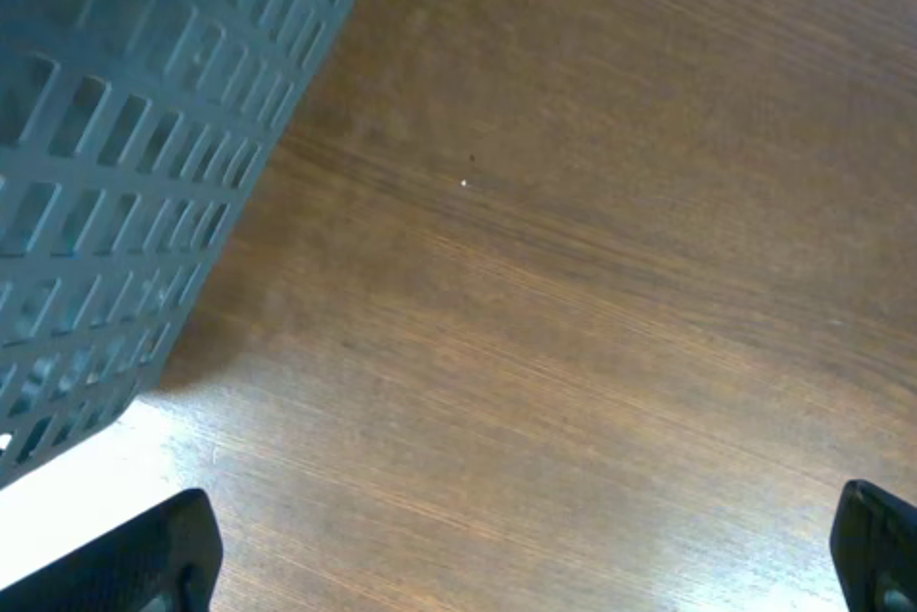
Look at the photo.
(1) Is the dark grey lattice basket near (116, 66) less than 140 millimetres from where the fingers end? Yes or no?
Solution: no
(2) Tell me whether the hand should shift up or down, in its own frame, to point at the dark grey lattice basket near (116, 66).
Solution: up
